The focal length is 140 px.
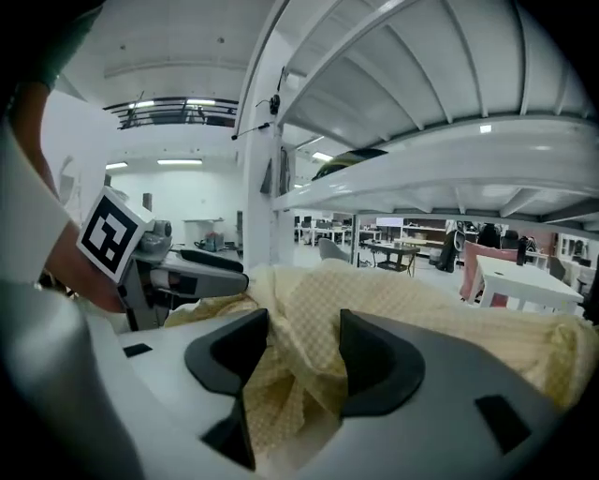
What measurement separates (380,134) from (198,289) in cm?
97.9

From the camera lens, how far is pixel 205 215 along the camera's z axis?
3.436 meters

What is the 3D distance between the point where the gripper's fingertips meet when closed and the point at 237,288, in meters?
0.079

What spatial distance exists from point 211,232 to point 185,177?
176.8cm

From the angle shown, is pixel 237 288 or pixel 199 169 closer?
pixel 237 288

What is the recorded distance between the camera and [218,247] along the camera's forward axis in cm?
324.0

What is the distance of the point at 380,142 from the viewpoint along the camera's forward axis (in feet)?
2.196

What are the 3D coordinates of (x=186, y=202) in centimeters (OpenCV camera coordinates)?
(-307.5, -108.1, 314.9)

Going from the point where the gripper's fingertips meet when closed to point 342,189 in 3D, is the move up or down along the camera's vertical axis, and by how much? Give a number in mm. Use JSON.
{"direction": "up", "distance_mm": 153}

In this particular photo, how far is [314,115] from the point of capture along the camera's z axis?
534 mm

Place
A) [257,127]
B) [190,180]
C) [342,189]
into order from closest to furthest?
1. [342,189]
2. [257,127]
3. [190,180]

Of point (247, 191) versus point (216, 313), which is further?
point (247, 191)

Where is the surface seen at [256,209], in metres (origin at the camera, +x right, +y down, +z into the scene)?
(-0.207, -0.159, 0.649)

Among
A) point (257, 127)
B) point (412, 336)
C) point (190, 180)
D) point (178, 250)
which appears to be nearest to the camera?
point (412, 336)

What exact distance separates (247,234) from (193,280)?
557 mm

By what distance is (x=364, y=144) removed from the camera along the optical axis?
74.4 cm

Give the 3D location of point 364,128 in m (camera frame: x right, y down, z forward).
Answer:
(0.341, -0.603, 0.589)

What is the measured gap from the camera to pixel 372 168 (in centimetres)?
18.9

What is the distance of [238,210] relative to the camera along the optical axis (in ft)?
12.626

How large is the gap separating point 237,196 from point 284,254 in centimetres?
378.2

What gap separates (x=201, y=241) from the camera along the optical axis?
3195mm

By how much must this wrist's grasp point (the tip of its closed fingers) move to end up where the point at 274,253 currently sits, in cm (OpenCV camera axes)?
(-11.8, 0.0, 57.9)

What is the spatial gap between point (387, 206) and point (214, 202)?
417.0 centimetres

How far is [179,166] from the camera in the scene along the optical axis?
9.449 ft

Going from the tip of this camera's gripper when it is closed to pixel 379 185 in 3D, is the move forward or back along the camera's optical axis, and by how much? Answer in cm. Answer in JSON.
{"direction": "forward", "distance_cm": 7.7}

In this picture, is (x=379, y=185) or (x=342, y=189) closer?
(x=379, y=185)

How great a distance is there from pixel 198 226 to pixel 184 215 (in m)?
0.562
